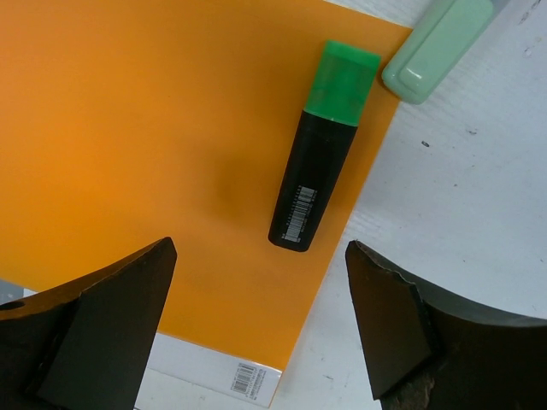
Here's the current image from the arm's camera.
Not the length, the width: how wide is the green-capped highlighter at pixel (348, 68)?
2.6 centimeters
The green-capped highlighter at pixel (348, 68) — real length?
10.3 centimeters
